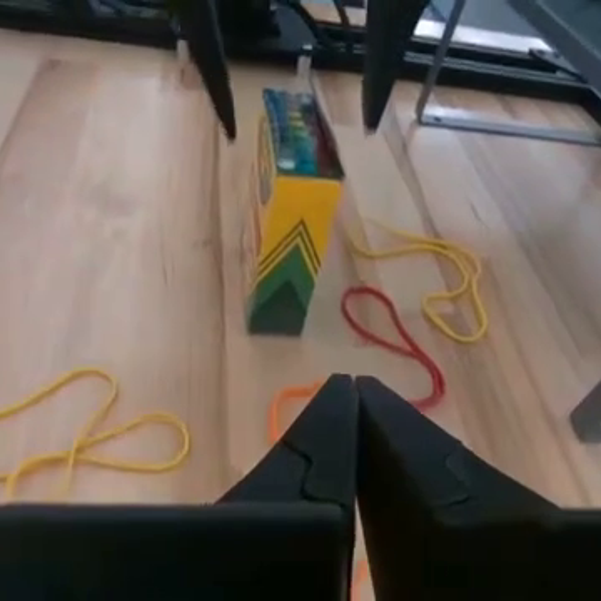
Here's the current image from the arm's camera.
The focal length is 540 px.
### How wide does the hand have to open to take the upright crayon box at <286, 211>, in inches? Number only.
1.2

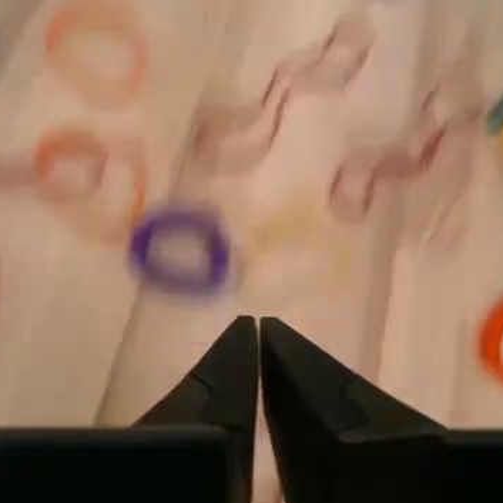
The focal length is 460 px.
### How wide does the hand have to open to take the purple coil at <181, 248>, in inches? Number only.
2.1

